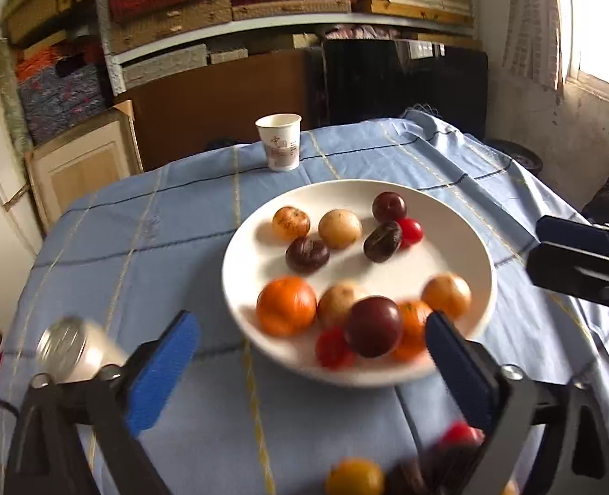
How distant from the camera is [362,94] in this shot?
1.105m

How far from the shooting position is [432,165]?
440mm

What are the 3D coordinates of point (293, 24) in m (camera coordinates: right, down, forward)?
(-0.055, -1.000, 0.995)

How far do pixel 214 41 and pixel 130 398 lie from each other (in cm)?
136.9

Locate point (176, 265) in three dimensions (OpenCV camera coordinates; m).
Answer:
(-0.151, 0.022, 0.311)

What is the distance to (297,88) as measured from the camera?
1.109 m

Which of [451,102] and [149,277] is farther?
[451,102]

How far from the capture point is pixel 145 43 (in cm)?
80.9

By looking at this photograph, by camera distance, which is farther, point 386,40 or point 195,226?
point 386,40

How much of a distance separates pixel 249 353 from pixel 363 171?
0.333 meters

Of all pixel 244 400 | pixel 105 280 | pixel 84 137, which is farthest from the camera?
pixel 84 137

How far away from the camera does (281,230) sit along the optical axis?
0.971 feet

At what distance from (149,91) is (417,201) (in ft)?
3.903

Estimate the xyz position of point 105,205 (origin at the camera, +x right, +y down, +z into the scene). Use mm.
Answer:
(-377, -75, 438)

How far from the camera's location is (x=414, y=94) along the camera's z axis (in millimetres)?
1142

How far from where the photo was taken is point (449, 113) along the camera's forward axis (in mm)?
1226

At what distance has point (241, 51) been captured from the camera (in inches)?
40.21

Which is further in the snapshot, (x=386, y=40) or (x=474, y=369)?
(x=386, y=40)

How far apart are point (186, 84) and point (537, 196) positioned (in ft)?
4.085

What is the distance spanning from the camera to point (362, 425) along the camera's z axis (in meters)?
0.171

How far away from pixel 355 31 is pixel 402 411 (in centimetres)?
142.6

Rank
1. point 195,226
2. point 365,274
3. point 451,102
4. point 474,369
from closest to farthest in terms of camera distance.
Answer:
point 474,369 < point 365,274 < point 195,226 < point 451,102

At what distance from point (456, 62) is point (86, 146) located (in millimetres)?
1810
